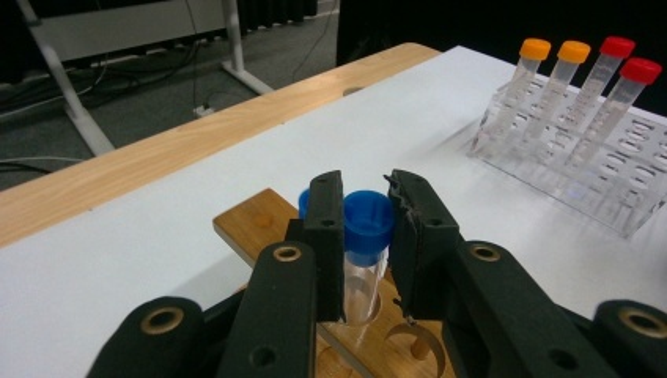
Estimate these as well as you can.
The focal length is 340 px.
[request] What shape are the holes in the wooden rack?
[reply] The holes in the wooden rack are round.
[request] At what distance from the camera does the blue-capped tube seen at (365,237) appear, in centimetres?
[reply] approximately 8.9 cm
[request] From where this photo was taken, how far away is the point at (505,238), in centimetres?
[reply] approximately 28.0 cm
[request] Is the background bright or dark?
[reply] The background behind the table is mostly dark.
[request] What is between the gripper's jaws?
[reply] A clear tube with a blue cap is between the gripper's jaws.
